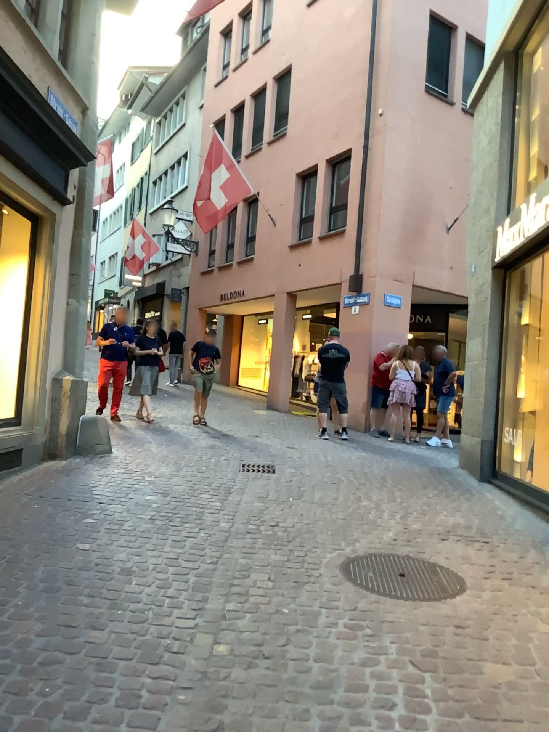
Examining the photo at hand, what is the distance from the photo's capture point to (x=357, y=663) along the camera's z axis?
2.50 meters

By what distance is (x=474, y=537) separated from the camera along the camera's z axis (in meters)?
4.38

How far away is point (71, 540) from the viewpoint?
12.1 ft

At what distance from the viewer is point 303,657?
8.30 feet

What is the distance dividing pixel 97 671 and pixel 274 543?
71.6 inches

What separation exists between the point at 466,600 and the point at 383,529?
125 cm

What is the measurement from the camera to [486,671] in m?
2.48

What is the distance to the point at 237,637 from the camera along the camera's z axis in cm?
267

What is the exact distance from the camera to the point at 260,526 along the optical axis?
436 cm

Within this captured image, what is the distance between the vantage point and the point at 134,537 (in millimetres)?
3877

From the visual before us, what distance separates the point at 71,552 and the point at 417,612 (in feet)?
6.41

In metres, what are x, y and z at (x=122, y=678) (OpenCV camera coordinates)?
(-0.57, 1.21, 2.30)

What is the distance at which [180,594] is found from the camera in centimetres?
308

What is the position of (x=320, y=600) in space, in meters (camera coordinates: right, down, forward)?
(0.24, 1.25, 3.13)

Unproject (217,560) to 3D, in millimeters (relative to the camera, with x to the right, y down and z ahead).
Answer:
(-334, 1205, 3613)
